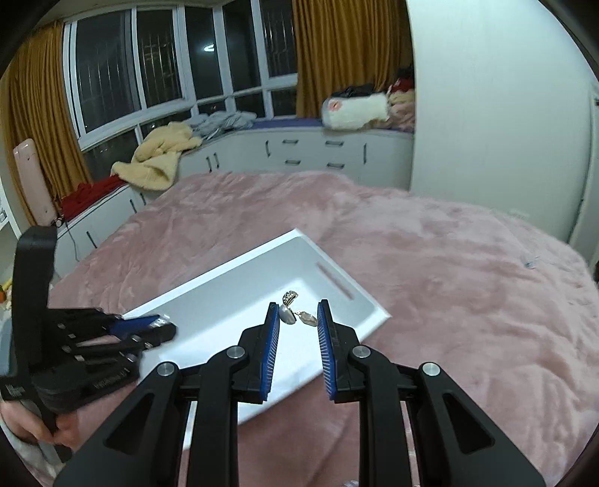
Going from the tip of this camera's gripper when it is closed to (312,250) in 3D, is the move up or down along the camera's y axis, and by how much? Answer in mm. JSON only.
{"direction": "up", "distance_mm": 34}

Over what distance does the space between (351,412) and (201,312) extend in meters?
0.251

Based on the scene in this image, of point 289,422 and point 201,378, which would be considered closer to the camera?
point 201,378

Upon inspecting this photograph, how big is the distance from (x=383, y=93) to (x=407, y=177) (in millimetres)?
619

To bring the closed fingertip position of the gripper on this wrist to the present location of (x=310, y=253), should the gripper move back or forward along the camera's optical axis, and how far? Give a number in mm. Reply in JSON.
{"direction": "forward", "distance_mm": 208}

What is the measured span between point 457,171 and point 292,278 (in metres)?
1.052

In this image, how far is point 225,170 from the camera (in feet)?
5.855

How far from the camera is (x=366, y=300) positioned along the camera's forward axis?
26.7 centimetres

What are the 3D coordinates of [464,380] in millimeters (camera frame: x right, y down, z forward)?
(245, 196, 235)

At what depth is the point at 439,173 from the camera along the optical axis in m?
0.968

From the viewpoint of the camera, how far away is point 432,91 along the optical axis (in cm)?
73.8

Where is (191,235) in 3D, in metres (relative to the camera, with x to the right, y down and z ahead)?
(-0.301, -0.038, 0.594)

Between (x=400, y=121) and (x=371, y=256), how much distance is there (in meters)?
1.225

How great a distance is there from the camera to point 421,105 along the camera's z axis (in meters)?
0.810

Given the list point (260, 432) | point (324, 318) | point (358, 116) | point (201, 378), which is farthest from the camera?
point (358, 116)

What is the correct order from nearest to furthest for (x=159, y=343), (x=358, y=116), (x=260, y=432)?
(x=159, y=343), (x=260, y=432), (x=358, y=116)

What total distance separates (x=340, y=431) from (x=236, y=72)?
118.86 inches

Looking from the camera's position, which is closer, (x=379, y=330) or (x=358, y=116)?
(x=379, y=330)

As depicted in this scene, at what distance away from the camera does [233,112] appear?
171.8 centimetres

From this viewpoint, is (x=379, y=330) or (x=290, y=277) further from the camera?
(x=290, y=277)

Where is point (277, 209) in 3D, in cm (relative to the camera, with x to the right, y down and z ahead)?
(-5.2, -9.3, 53.3)

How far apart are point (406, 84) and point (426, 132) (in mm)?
602

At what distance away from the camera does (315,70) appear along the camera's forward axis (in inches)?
59.24

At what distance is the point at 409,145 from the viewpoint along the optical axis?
122.8 cm

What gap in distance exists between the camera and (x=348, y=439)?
21.0 cm

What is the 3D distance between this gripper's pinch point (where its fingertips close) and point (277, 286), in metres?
0.256

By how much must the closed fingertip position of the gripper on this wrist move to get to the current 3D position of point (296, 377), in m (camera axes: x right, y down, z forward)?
(-0.004, 0.088, 0.070)
